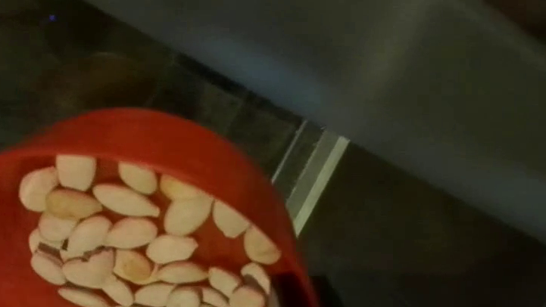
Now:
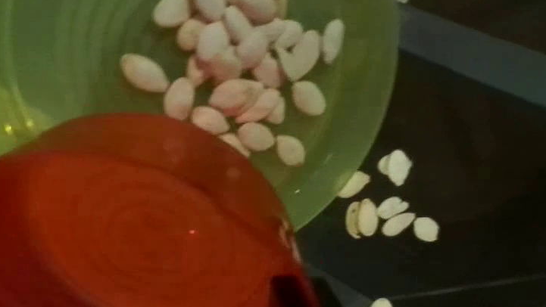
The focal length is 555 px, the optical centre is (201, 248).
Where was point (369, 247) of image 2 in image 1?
out of view
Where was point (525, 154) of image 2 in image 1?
[433, 290]
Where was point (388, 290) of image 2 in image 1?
out of view
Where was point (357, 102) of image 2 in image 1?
hidden
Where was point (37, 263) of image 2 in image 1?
out of view
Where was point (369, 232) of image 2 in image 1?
out of view
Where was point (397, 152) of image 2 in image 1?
out of view
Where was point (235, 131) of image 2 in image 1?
out of view
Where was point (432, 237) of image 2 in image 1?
out of view
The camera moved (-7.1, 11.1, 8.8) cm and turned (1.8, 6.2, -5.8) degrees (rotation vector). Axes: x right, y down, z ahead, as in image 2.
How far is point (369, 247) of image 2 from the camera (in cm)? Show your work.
Same point in image 1: out of view, so can't triangulate
Depth by eye ≈ 31.8 cm
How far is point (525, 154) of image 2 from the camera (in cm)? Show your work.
Same point in image 1: (433, 290)
Lens distortion: small
Without the rotation = (433, 290) rotated by (-1.8, -6.2, 5.8) degrees = (360, 325)
Disparity in y = 325 - 154 = 171 px
Pixels from centre = 325 - 248 = 77 px
Depth = (focal length · move down - pixels from centre · move ahead) / disparity = (555 · 11.1 - 77 · 8.8) / 171 = (6160.5 - 677.6) / 171 = 5482.9 / 171 = 32.1 cm
